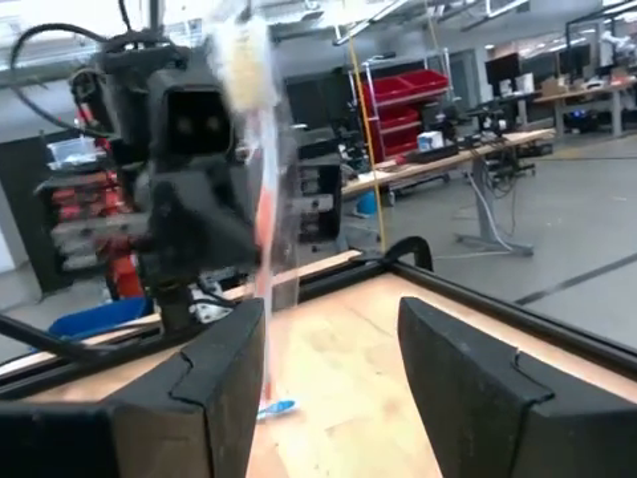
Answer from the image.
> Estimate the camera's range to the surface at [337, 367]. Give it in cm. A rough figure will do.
50 cm.
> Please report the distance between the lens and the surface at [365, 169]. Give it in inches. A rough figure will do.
103 in.
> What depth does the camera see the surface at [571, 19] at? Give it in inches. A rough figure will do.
203 in.
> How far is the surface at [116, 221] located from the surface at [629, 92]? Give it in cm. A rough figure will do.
645 cm.
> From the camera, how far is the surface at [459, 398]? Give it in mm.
77 mm.
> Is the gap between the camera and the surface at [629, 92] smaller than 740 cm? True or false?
True.
